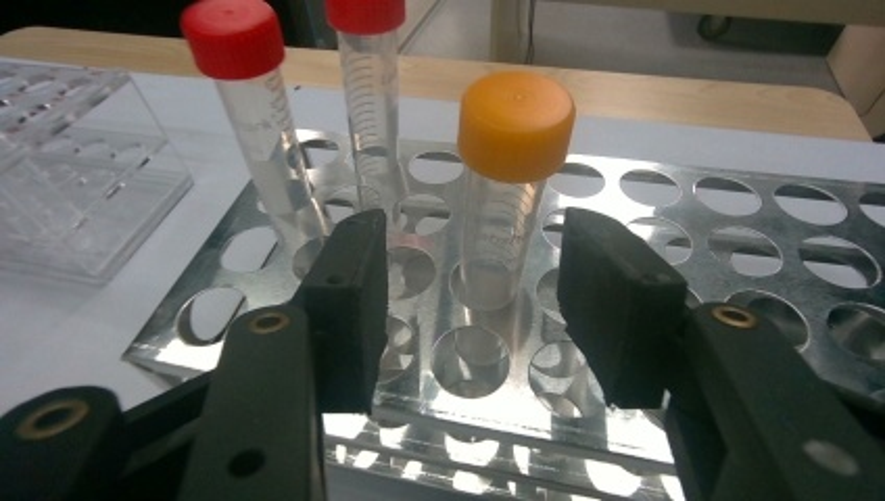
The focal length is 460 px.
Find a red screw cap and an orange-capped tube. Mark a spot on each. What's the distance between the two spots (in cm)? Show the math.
Red screw cap: at (232, 30), depth ≈ 10.0 cm
Orange-capped tube: at (518, 107), depth ≈ 8.2 cm
Offset in the image plane ≈ 6.4 cm
Depth offset = 10.0 - 8.2 = 1.8 cm
Total distance = sqrt(offset in the image plane^2 + depth offset^2) = sqrt(6.4^2 + 1.8^2) = 6.6 cm
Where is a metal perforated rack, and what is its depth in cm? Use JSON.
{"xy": [493, 422], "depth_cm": 10.0}
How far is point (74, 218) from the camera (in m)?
0.21
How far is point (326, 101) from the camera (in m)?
0.33
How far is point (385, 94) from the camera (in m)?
0.14
